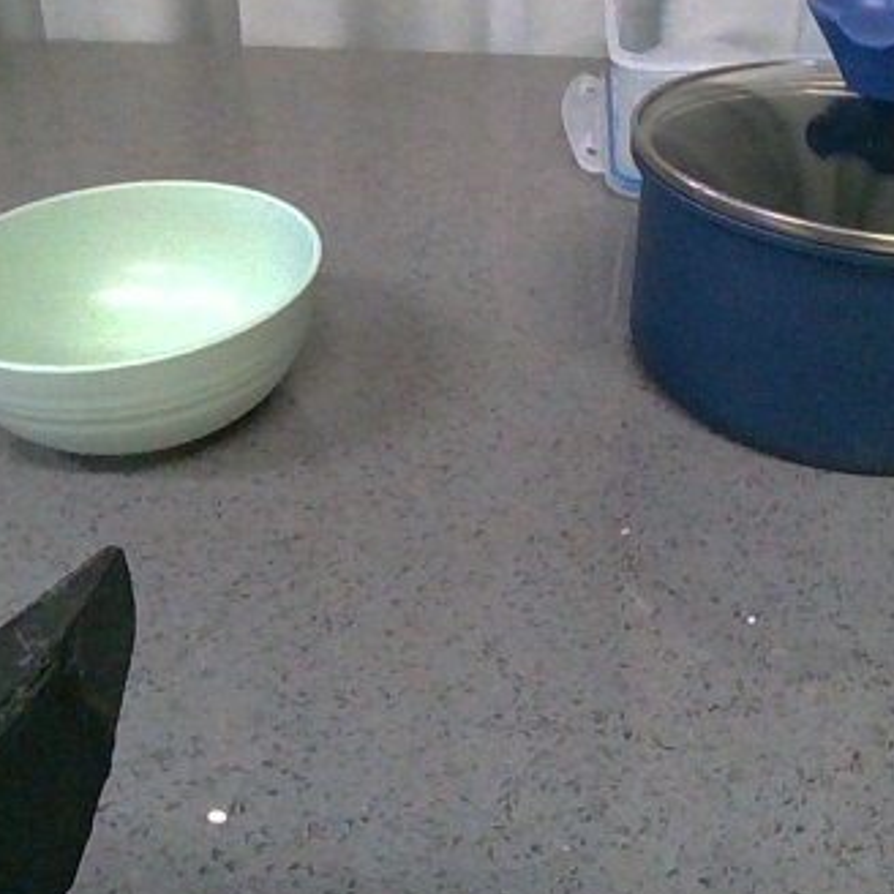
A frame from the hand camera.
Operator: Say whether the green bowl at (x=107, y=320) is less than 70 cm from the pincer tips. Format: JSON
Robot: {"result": true}
